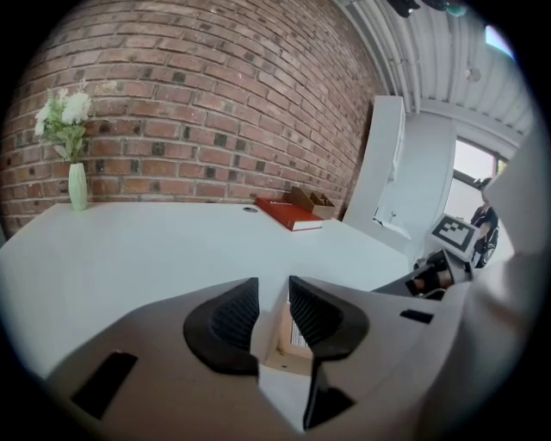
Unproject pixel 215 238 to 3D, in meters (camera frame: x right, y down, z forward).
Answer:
(-0.127, 0.045, 0.265)

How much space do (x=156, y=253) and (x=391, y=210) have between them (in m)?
2.140

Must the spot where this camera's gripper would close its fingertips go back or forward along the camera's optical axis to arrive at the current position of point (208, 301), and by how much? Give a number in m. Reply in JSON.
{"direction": "back", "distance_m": 0.049}

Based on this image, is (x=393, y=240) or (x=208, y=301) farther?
(x=393, y=240)

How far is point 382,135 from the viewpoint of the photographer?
31.66 inches

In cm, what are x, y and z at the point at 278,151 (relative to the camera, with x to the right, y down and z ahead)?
(1.8, -29.0, 53.3)

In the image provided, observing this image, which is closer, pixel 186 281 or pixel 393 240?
pixel 186 281

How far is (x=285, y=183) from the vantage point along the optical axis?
0.631m

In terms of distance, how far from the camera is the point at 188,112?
0.934 feet

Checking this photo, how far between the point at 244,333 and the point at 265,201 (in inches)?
18.46

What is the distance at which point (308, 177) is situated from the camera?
2.354 feet

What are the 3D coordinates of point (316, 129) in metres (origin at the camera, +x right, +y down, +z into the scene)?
(0.226, -0.473, 0.605)

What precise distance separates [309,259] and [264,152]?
1.441ft

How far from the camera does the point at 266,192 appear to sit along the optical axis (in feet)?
1.923

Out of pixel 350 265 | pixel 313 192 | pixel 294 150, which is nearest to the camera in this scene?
pixel 350 265

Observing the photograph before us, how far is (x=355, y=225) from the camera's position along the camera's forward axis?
1.061m

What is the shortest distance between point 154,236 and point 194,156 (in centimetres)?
28.0

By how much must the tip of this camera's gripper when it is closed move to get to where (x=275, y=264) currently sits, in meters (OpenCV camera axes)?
(-0.007, 0.036, 0.126)

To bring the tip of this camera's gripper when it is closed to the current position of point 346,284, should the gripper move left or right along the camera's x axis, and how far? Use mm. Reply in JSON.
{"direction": "right", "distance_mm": 134}

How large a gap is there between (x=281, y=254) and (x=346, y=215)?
1.073 metres

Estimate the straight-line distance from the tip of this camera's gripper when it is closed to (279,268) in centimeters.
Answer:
12.7

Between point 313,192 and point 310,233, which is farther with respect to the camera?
point 313,192

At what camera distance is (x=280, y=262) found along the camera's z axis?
24.6 centimetres

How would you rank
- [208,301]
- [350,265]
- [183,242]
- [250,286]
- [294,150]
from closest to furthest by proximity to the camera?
[208,301]
[250,286]
[183,242]
[350,265]
[294,150]

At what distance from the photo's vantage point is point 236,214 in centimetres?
41.9

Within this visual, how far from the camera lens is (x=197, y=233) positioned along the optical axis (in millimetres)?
261

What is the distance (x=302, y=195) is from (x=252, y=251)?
0.389m
